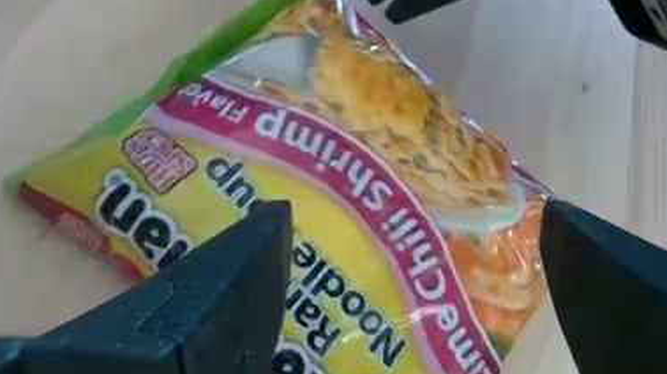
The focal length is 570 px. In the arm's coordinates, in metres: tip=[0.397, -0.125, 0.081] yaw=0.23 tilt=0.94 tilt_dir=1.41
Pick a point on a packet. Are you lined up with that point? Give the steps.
Packet: pixel (295, 115)
Spot straight below the gripper: (317, 274)
Offset right in the image ≈ -0.010 m
Offset up in the image ≈ 0.042 m
Image right, in the arm's axes = (cos(yaw), sin(yaw)) = (cos(0.23), sin(0.23)) = (0.974, 0.228)
Image up, in the arm's axes = (-sin(yaw), cos(yaw)) = (-0.228, 0.974)
Move = offset right × image right + offset up × image up = -0.010 × (0.974, 0.228) + 0.042 × (-0.228, 0.974) = (-0.019, 0.039) m
New position = tip + move = (0.397, -0.125) + (-0.019, 0.039) = (0.378, -0.086) m
Length of the move = √((-0.019)² + 0.039²) = 0.043 m
Lined up (within 0.02 m)? 0.043 ≥ 0.02, so no
